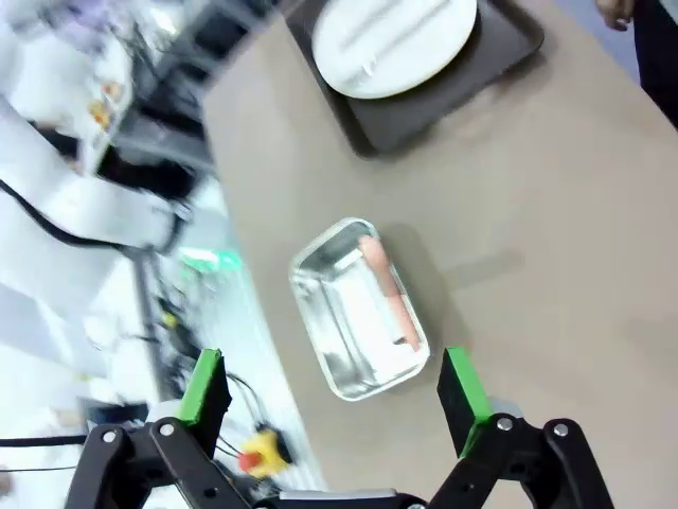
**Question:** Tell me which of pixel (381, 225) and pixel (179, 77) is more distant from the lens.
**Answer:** Farther: pixel (179, 77)

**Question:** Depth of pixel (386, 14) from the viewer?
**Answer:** Pixel (386, 14) sits about 48.3 cm away.

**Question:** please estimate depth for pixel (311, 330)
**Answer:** Maybe 44.1 cm.

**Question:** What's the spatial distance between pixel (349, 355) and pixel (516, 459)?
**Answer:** My estimate is 38.0 cm.

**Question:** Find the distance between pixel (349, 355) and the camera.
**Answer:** Roughly 46.0 cm from the viewpoint.

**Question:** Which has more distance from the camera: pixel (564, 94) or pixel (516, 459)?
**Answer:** Pixel (564, 94) sits farther back.

